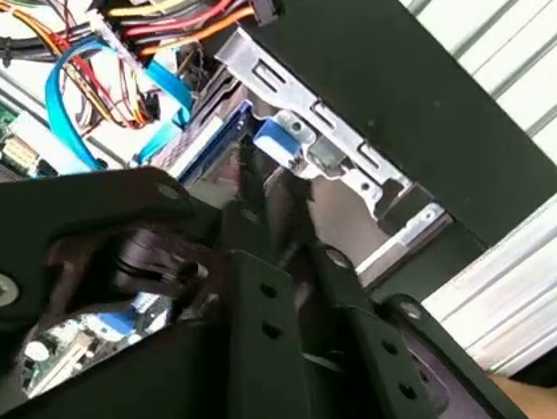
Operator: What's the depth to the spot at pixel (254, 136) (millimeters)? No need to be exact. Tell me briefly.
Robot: The spot at pixel (254, 136) sits about 195 millimeters away.
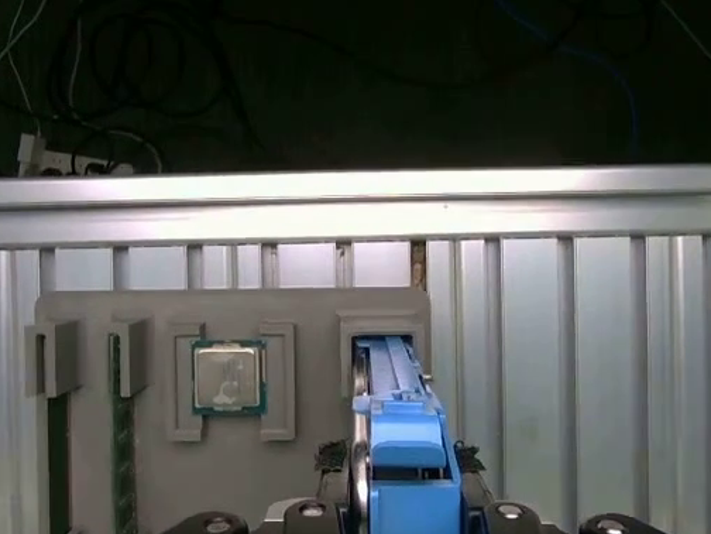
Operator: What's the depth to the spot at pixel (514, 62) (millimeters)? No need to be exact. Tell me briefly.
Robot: The spot at pixel (514, 62) sits about 1101 millimeters away.
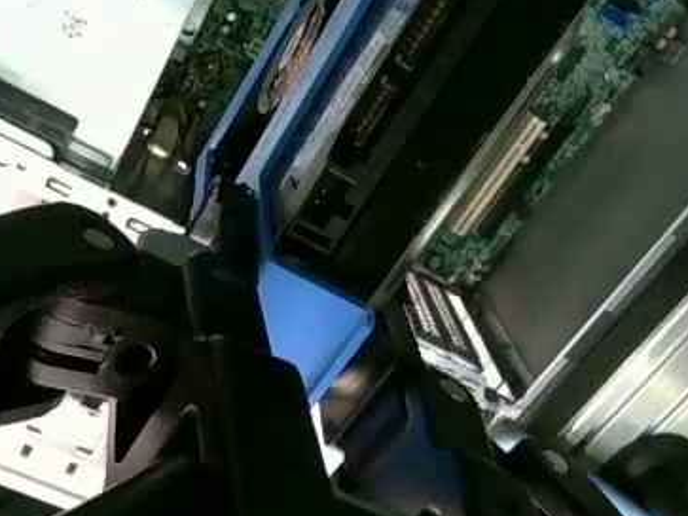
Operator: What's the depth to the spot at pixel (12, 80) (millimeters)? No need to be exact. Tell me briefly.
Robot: The spot at pixel (12, 80) sits about 305 millimeters away.
